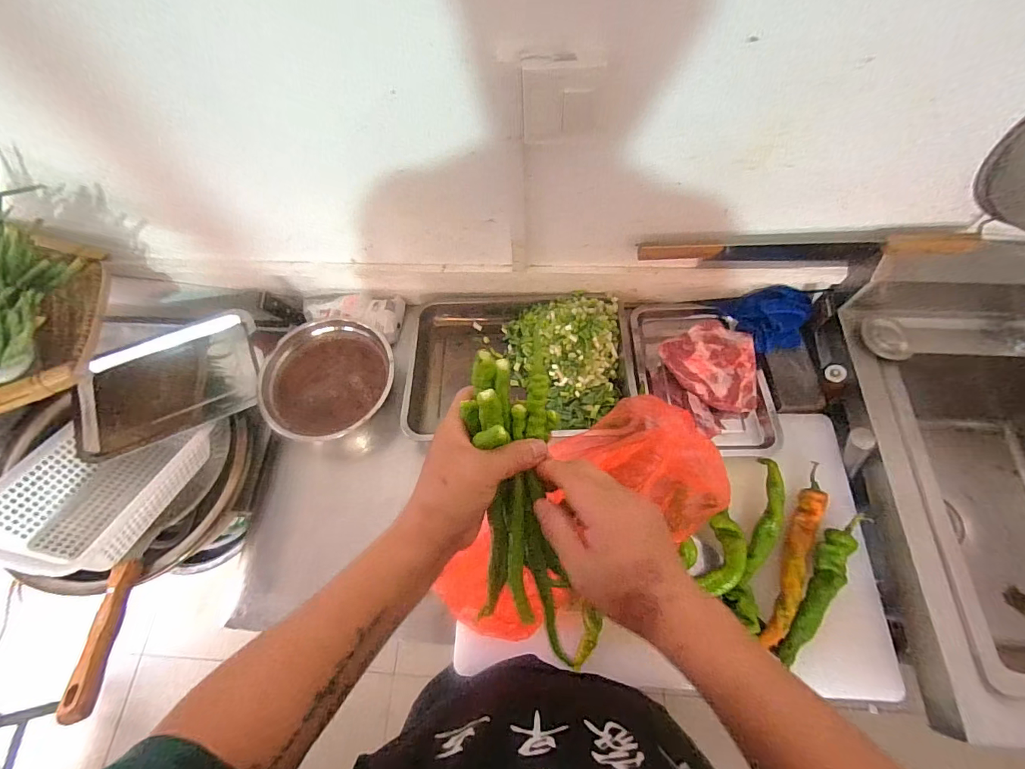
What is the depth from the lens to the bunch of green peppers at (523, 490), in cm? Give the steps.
Edge pixels: (497, 354), (563, 663)
Actual size across the view ≈ 27.1 cm
Size in pixels = √((563 - 497)² + (663 - 354)²) = 316 px
Focal length ≈ 430 px
Distance from the camera = focal length · actual size / size in pixels = 430 · 27.1 / 316 = 36.9 cm
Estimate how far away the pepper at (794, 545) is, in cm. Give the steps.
Edge pixels: (817, 464), (768, 649)
Actual size across the view ≈ 27.2 cm
Size in pixels = √((817 - 768)² + (649 - 464)²) = 191 px
Distance from the camera = focal length · actual size / size in pixels = 430 · 27.2 / 191 = 61.2 cm
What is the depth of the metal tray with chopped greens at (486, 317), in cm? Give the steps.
Edge pixels: (405, 380), (631, 330)
Actual size across the view ≈ 42.1 cm
Size in pixels = √((631 - 405)² + (380 - 330)²) = 231 px
Distance from the camera = focal length · actual size / size in pixels = 430 · 42.1 / 231 = 78.4 cm
